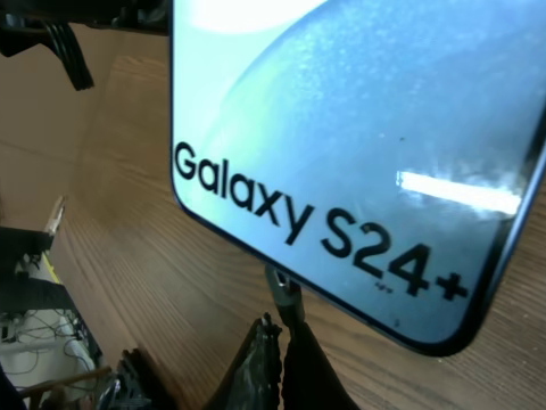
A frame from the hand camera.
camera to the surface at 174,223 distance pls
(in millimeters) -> ~479 mm
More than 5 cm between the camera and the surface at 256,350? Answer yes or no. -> yes
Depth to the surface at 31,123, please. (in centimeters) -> ~68.2 cm
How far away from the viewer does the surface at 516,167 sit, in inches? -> ~1.7 in
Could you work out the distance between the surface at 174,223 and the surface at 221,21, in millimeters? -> ~430 mm
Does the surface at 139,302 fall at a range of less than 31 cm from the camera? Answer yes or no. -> no
